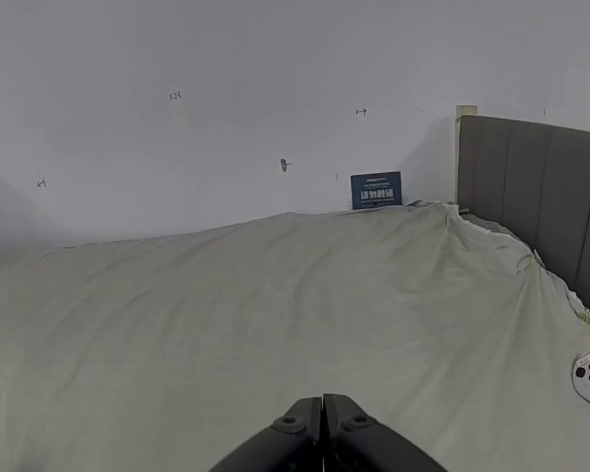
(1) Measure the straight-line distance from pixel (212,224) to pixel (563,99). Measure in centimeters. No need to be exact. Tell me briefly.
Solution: The distance separating pixel (212,224) and pixel (563,99) is roughly 145 cm.
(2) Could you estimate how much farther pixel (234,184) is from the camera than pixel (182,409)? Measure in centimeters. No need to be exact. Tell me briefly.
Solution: Subtracting the depth of pixel (182,409) from that of pixel (234,184) gives 76 cm.
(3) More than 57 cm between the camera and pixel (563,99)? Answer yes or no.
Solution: yes
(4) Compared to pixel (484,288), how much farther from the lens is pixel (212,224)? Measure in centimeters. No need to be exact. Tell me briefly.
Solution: The extra depth of pixel (212,224) over pixel (484,288) is 65 cm.
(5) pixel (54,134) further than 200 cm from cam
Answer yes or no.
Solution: no
